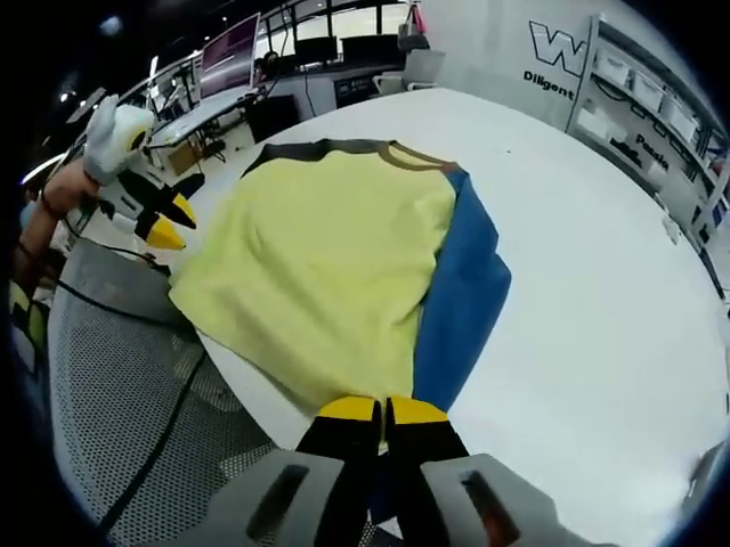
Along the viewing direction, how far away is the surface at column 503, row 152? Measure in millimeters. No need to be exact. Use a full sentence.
The surface at column 503, row 152 appears at a camera distance of 393 millimeters.
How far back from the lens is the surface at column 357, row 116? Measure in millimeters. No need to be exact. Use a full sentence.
The camera sees the surface at column 357, row 116 at a depth of 500 millimeters.
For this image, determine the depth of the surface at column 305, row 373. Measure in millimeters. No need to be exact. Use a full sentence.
The surface at column 305, row 373 appears at a camera distance of 141 millimeters.
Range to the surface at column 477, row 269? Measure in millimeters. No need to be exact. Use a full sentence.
The range from the camera to the surface at column 477, row 269 is 215 millimeters.
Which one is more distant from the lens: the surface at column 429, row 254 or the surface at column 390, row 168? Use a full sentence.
From the camera's viewpoint, the farther of the surface at column 429, row 254 and the surface at column 390, row 168 is the surface at column 390, row 168.
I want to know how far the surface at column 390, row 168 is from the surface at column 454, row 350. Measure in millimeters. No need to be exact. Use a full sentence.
Measured point to point, the surface at column 390, row 168 and the surface at column 454, row 350 are 280 millimeters apart.
